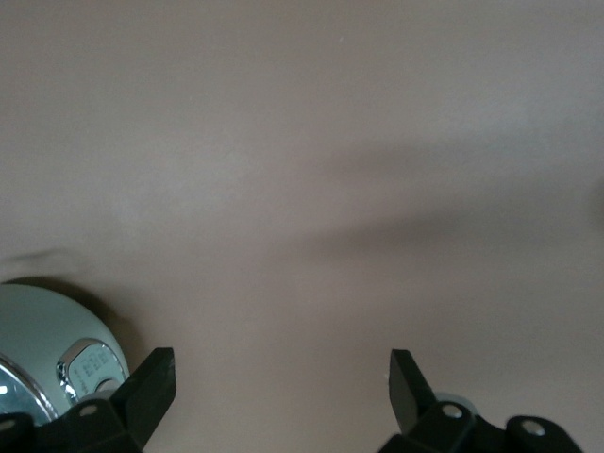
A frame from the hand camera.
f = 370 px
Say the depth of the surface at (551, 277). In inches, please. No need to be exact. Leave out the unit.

17

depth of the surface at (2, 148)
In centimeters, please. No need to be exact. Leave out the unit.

41

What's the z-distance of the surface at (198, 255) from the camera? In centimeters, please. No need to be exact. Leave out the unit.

43

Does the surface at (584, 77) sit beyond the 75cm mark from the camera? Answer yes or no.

no

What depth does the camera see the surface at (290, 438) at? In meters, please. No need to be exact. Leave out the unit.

0.47

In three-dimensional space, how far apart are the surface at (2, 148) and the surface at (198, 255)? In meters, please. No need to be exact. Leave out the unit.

0.25

